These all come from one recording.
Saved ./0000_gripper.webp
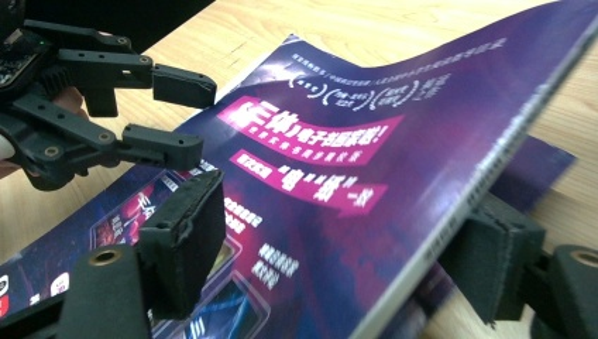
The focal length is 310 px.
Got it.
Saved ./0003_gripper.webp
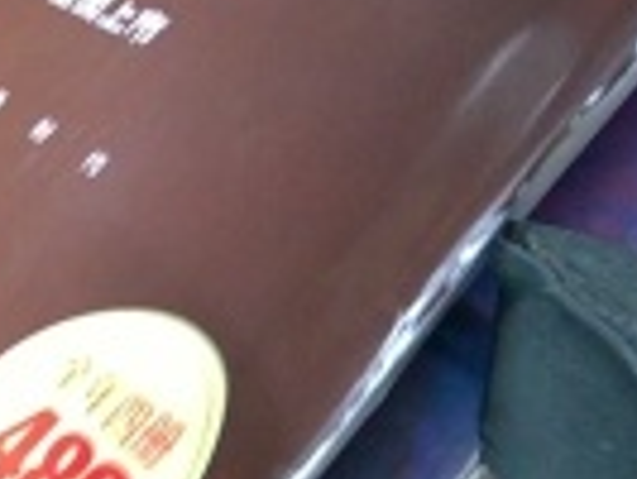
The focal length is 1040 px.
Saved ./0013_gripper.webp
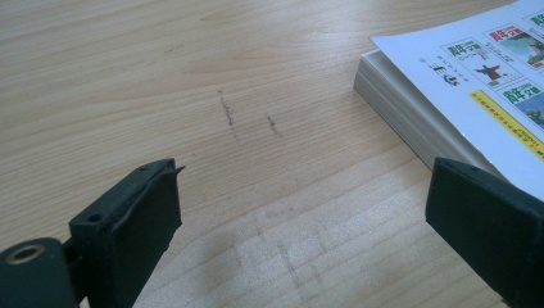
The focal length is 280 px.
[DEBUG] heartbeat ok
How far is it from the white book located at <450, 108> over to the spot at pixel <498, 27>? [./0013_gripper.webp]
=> 84 millimetres
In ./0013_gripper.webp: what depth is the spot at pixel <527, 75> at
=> 139 millimetres
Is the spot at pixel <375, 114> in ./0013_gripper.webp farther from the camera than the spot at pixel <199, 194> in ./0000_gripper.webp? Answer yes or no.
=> yes
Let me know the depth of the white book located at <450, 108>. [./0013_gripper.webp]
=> 122 millimetres
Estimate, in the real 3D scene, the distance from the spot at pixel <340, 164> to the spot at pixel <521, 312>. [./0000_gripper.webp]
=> 87 millimetres
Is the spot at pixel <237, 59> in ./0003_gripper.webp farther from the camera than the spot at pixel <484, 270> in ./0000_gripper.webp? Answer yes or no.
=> yes
